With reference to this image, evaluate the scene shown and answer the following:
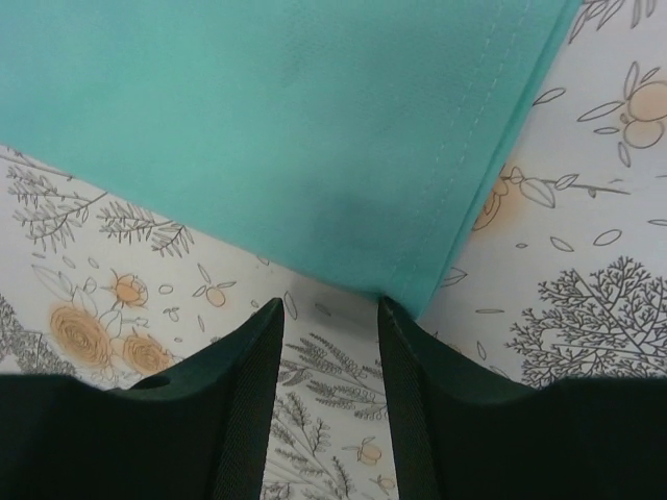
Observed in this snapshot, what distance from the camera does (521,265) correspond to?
130 mm

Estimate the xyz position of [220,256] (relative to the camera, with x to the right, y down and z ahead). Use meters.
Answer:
(-0.046, 0.001, 0.165)

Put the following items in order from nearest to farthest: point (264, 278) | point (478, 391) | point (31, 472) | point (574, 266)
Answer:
point (31, 472), point (478, 391), point (574, 266), point (264, 278)

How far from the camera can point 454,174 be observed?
0.125 meters

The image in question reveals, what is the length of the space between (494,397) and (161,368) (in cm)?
18.6

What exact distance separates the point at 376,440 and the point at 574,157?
0.138m

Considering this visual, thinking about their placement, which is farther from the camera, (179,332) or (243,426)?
(179,332)

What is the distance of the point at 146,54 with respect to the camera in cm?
13.7

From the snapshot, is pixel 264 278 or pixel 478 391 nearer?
pixel 478 391

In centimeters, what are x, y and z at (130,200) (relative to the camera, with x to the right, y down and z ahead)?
(-8.3, -2.2, 16.7)

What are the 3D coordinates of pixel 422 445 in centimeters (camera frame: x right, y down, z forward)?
(1.6, 3.4, 7.3)

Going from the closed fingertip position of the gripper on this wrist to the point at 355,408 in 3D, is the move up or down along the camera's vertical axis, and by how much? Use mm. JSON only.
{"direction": "down", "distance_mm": 48}

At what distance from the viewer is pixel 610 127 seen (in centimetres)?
10.8

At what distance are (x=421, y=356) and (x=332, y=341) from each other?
7.8 centimetres

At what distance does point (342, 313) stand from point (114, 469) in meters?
0.119

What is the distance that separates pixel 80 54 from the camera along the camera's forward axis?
144mm

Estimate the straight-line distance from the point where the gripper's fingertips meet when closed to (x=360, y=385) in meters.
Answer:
0.044

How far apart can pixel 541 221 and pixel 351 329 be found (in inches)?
3.07

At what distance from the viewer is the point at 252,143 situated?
0.140 metres

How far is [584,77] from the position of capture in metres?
0.105

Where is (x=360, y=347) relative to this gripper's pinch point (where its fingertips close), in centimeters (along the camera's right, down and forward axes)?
(1.2, 1.8, 1.4)

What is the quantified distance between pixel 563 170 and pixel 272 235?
0.097m

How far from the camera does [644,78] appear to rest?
0.102 m

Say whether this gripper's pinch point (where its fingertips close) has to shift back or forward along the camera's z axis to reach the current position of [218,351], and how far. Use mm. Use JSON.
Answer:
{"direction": "back", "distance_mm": 55}

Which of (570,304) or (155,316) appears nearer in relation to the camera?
(570,304)

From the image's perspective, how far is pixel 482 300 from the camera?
13.9 cm

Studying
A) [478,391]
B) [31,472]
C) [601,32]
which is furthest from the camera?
[601,32]
